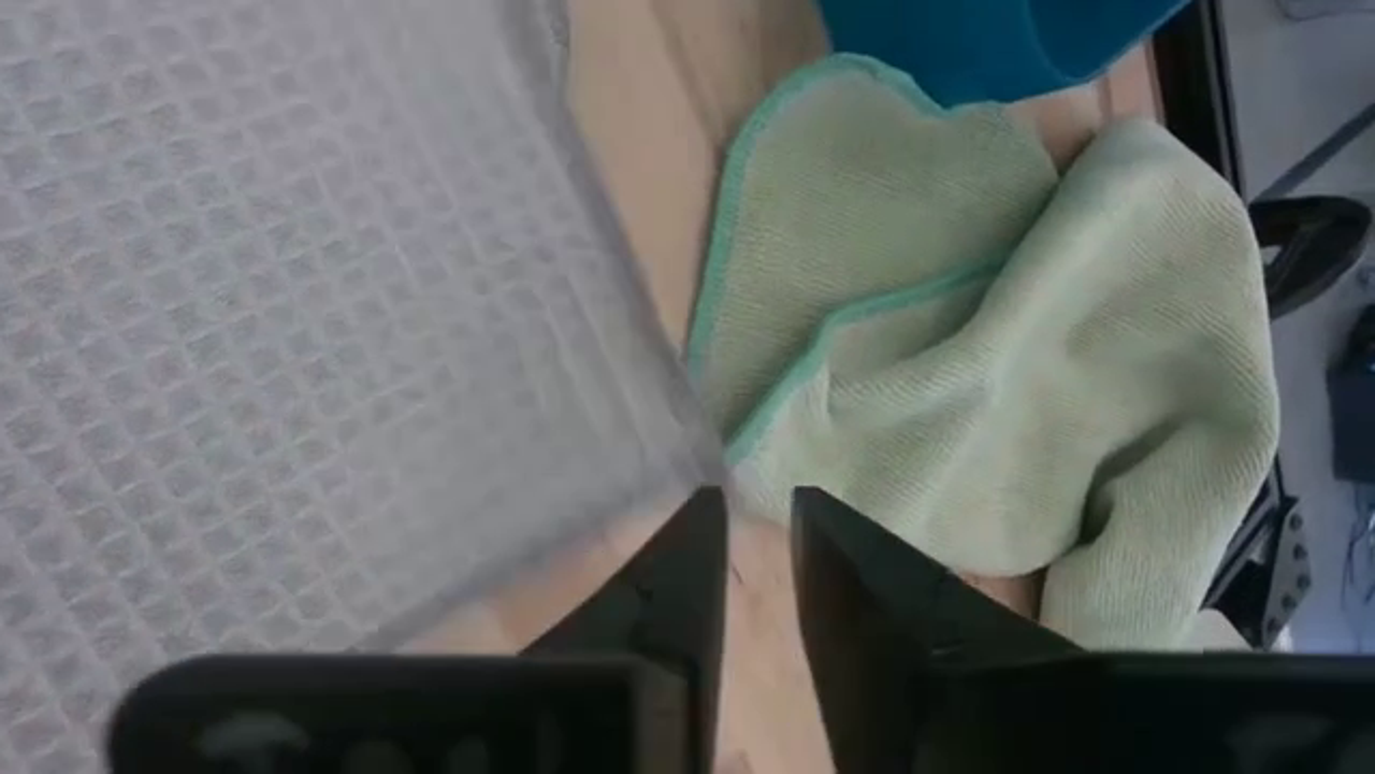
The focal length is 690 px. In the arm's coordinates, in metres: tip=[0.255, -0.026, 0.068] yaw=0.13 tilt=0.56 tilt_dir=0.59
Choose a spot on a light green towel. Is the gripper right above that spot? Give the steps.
Light green towel: pixel (980, 342)
Where the gripper would land: (574, 426)
Offset right in the image ≈ 0.124 m
Offset up in the image ≈ 0.021 m
Image right, in the arm's axes = (cos(yaw), sin(yaw)) = (cos(0.13), sin(0.13)) = (0.992, 0.130)
Image up, in the arm's axes = (-sin(yaw), cos(yaw)) = (-0.130, 0.992)
Move = offset right * image right + offset up * image up = 0.124 * (0.992, 0.130) + 0.021 * (-0.130, 0.992) = (0.120, 0.037) m
Target = tip + move = (0.255, -0.026) + (0.120, 0.037) = (0.375, 0.011) m
Distance to move = sqrt(0.120^2 + 0.037^2) = 0.126 m
Lined up (within 0.02 m)? 0.126 >= 0.02, so no
